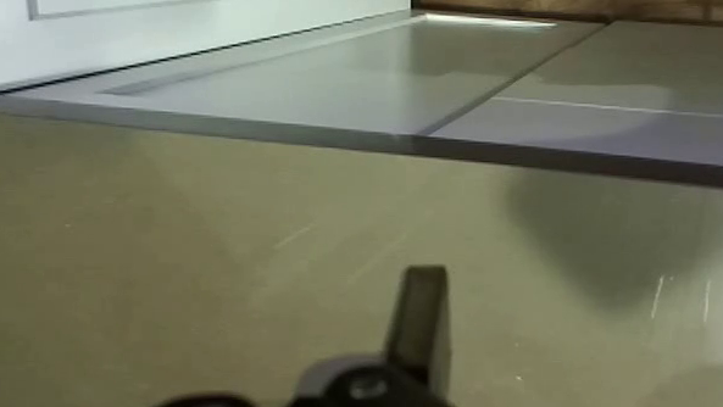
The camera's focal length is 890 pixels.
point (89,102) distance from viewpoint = 56 cm
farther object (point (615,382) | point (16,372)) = point (16,372)
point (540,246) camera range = 44 cm
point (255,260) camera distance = 51 cm
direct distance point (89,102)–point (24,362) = 17 cm
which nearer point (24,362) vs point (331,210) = point (331,210)
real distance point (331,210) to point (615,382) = 17 cm
